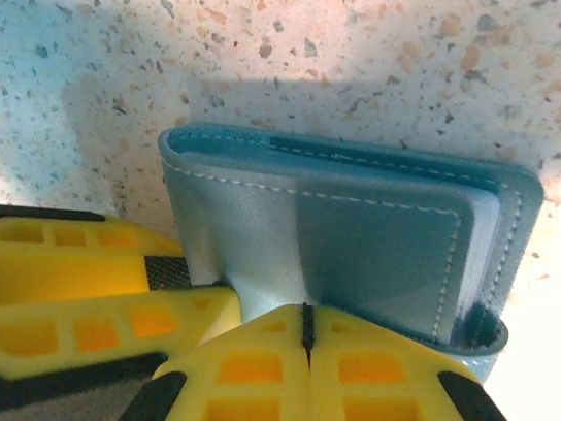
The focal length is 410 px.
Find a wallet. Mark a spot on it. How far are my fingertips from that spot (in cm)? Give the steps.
Where the fingertips would meet: pixel (310, 327), depth: about 9.3 cm
Wallet: pixel (407, 239), depth: about 7.7 cm
Ahead = object depth - fingertip depth = 7.7 - 9.3 = -1.6 cm
Right of the fingertips: about 1.8 cm
Down from the fingertips: about -2.3 cm
Total distance = sqrt(ahead^2 + right^2 + down^2) = sqrt((-1.6)^2 + 1.8^2 + (-2.3)^2) = 3.3 cm
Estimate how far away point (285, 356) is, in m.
0.069
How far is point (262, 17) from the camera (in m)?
0.082
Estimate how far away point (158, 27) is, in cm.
9.0
